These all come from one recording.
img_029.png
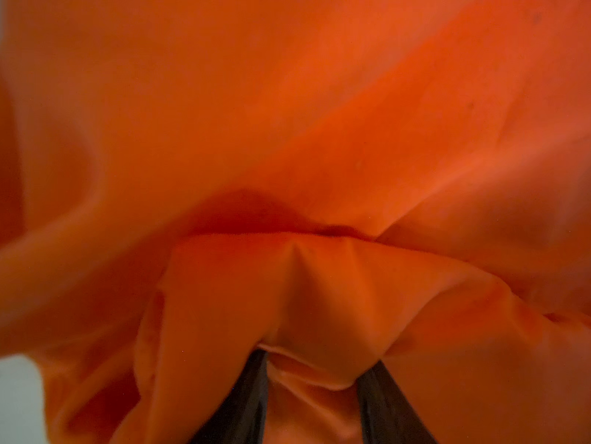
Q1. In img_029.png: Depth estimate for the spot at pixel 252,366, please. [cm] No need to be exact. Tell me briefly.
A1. That's 8 cm.

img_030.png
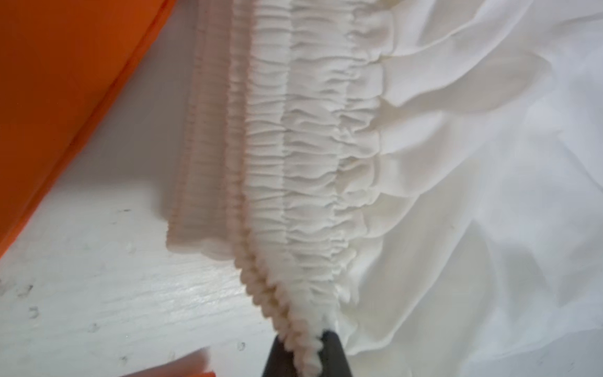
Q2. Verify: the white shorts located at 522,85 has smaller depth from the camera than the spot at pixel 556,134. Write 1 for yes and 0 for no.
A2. 1

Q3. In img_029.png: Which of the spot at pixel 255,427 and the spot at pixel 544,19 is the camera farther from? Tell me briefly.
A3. The spot at pixel 255,427.

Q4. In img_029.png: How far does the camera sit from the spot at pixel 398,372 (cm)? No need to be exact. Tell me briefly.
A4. 10 cm.

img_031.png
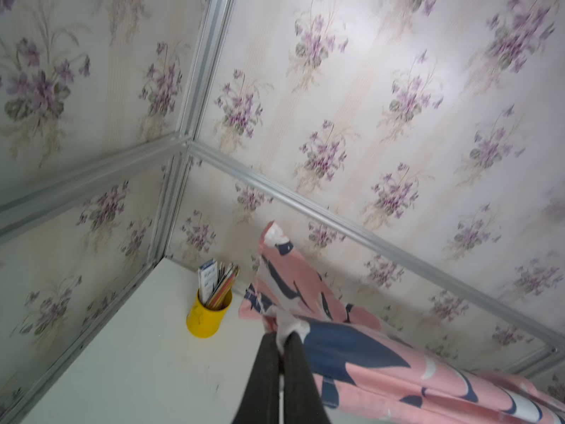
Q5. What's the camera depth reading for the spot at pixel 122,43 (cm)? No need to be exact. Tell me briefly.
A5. Estimated at 33 cm.

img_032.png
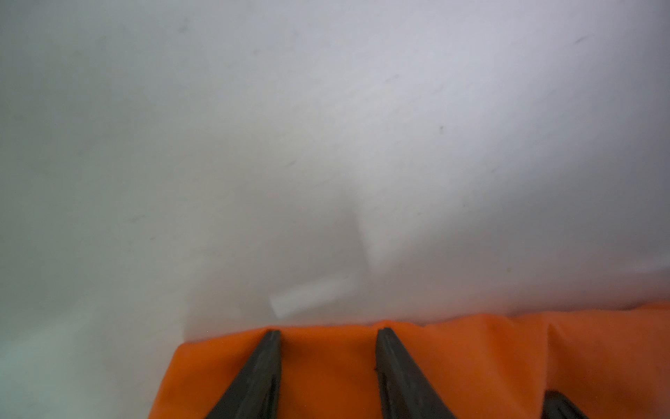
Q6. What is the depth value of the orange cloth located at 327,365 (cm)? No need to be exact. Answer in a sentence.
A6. The camera is 9 cm from the orange cloth located at 327,365.

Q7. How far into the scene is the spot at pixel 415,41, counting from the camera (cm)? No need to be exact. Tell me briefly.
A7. 6 cm, roughly.

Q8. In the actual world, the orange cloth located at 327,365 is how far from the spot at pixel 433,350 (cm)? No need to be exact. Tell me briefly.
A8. 4 cm

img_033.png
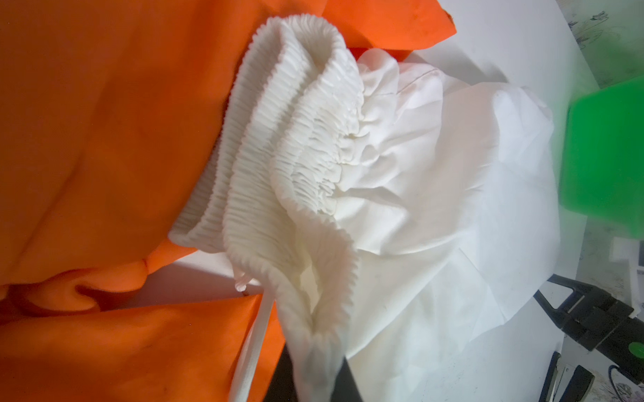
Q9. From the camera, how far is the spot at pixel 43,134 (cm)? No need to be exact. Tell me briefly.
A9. The depth is 6 cm.

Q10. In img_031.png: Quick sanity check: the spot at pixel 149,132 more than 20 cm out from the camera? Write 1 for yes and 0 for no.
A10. 1

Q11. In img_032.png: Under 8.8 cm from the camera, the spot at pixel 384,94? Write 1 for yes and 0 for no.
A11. 1

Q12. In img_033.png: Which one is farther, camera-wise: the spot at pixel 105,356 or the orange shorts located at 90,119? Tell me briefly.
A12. The spot at pixel 105,356 is farther.

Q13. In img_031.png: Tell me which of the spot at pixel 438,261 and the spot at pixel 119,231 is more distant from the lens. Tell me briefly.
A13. Probably the spot at pixel 438,261.

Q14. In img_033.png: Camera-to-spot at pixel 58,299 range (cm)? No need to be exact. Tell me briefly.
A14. Somewhere near 9 cm.

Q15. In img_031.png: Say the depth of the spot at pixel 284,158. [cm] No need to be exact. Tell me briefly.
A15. Roughly 62 cm from the viewpoint.

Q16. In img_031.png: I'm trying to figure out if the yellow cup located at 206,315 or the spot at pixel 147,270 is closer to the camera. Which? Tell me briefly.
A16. Looks like the yellow cup located at 206,315.

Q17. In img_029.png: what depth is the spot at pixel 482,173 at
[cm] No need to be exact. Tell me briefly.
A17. Estimated at 7 cm.

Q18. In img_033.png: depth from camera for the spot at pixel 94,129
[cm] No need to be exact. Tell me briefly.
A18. About 7 cm from the camera.

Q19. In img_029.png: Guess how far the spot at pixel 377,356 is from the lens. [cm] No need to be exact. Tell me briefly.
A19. 8 cm.

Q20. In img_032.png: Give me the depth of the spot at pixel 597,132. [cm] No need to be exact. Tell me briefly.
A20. It's 8 cm away.

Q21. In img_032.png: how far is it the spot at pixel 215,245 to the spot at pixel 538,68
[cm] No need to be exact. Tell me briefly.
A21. It comes to 11 cm.

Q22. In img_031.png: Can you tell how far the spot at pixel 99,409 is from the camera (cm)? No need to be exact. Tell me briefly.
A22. Around 46 cm.

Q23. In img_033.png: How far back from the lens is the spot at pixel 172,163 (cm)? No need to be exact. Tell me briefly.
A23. 9 cm.

